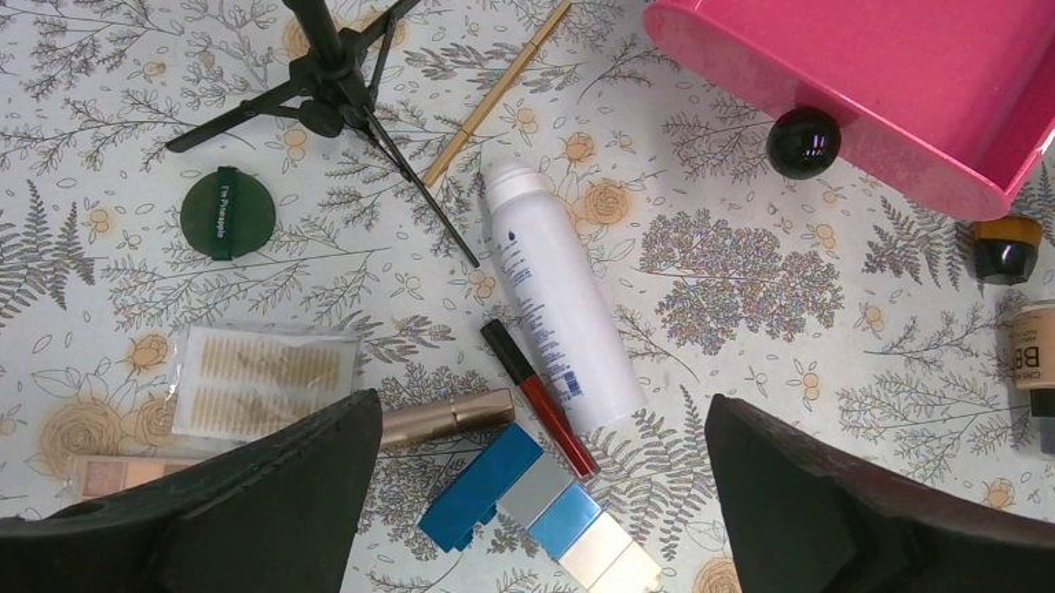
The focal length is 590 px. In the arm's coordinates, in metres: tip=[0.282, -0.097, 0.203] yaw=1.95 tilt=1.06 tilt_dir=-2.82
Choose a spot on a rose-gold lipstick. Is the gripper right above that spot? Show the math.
Rose-gold lipstick: pixel (479, 412)
Going straight down, the gripper lands at: (513, 427)
Offset right in the image ≈ -0.017 m
Offset up in the image ≈ 0.009 m
Image right, in the arm's axes = (cos(yaw), sin(yaw)) = (cos(1.95), sin(1.95)) = (-0.370, 0.929)
Image up, in the arm's axes = (-sin(yaw), cos(yaw)) = (-0.929, -0.370)
Move = offset right × image right + offset up × image up = -0.017 × (-0.370, 0.929) + 0.009 × (-0.929, -0.370) = (-0.002, -0.019) m
Goal = tip + move = (0.282, -0.097) + (-0.002, -0.019) = (0.280, -0.116) m
Distance to move = √((-0.002)² + (-0.019)²) = 0.019 m
Lined up (within 0.02 m)? 0.019 < 0.02, so yes
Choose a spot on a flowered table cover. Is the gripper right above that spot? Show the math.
Flowered table cover: pixel (799, 302)
Going straight down, the gripper lands at: (513, 427)
Offset right in the image ≈ 0.179 m
Offset up in the image ≈ 0.080 m
Image right, in the arm's axes = (cos(yaw), sin(yaw)) = (cos(1.95), sin(1.95)) = (-0.370, 0.929)
Image up, in the arm's axes = (-sin(yaw), cos(yaw)) = (-0.929, -0.370)
Move = offset right × image right + offset up × image up = 0.179 × (-0.370, 0.929) + 0.080 × (-0.929, -0.370) = (-0.141, 0.137) m
Goal = tip + move = (0.282, -0.097) + (-0.141, 0.137) = (0.141, 0.040) m
Distance to move = √((-0.141)² + 0.137²) = 0.197 m
Lined up (within 0.02 m)? 0.197 ≥ 0.02, so no
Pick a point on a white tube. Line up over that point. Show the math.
White tube: pixel (583, 361)
Going straight down, the gripper lands at: (513, 427)
Offset right in the image ≈ 0.037 m
Offset up in the image ≈ 0.035 m
Image right, in the arm's axes = (cos(yaw), sin(yaw)) = (cos(1.95), sin(1.95)) = (-0.370, 0.929)
Image up, in the arm's axes = (-sin(yaw), cos(yaw)) = (-0.929, -0.370)
Move = offset right × image right + offset up × image up = 0.037 × (-0.370, 0.929) + 0.035 × (-0.929, -0.370) = (-0.046, 0.021) m
Goal = tip + move = (0.282, -0.097) + (-0.046, 0.021) = (0.236, -0.076) m
Distance to move = √((-0.046)² + 0.021²) = 0.051 m
Already lined up (within 0.02 m)? 0.051 ≥ 0.02, so no
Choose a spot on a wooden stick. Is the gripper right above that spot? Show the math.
Wooden stick: pixel (527, 54)
Going straight down, the gripper lands at: (513, 427)
Offset right in the image ≈ 0.007 m
Offset up in the image ≈ 0.233 m
Image right, in the arm's axes = (cos(yaw), sin(yaw)) = (cos(1.95), sin(1.95)) = (-0.370, 0.929)
Image up, in the arm's axes = (-sin(yaw), cos(yaw)) = (-0.929, -0.370)
Move = offset right × image right + offset up × image up = 0.007 × (-0.370, 0.929) + 0.233 × (-0.929, -0.370) = (-0.219, -0.080) m
Goal = tip + move = (0.282, -0.097) + (-0.219, -0.080) = (0.063, -0.177) m
Distance to move = √((-0.219)² + (-0.080)²) = 0.233 m
Lined up (within 0.02 m)? 0.233 ≥ 0.02, so no
